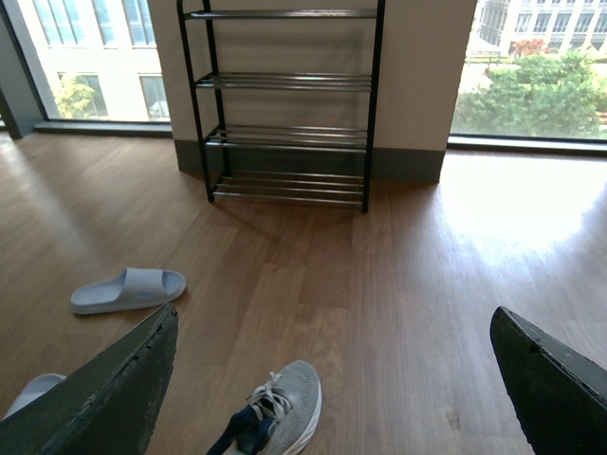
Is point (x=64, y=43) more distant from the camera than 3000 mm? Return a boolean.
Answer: False
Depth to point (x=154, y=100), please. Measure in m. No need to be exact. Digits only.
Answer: 1.71
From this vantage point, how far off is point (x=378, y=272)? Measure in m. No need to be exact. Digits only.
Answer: 0.89
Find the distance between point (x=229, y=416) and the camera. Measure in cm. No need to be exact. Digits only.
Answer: 61
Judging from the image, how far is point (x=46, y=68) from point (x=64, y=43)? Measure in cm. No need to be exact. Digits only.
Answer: 17
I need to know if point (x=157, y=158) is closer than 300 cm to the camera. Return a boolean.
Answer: True
